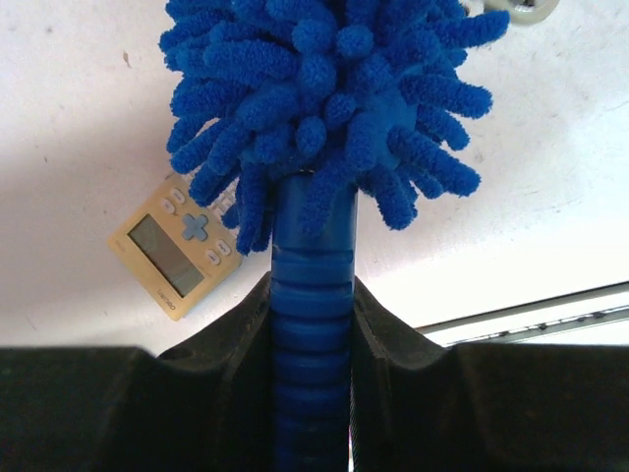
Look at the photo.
(1) The spot at pixel column 9, row 163 is how far from the camera? Report lengths in centimetres. Digits only.
Solution: 29.0
(2) Is it the spot at pixel column 194, row 214 or the spot at pixel column 323, row 389 that's closer to the camera?
Solution: spot at pixel column 323, row 389
(3) whats closer to the camera the spot at pixel column 216, row 450 or the spot at pixel column 131, row 124
Solution: spot at pixel column 216, row 450
